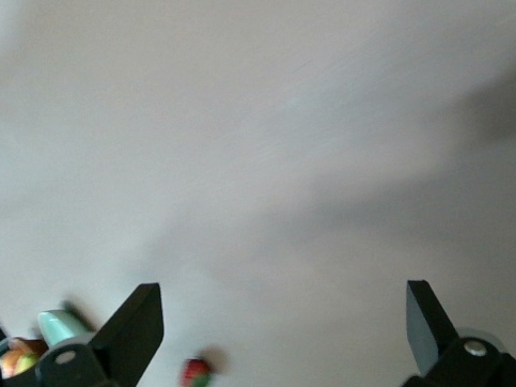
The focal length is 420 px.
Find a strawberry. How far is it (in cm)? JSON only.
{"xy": [194, 373], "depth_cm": 41.3}
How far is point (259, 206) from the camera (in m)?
0.28
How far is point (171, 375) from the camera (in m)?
0.49
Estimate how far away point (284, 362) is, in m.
0.33
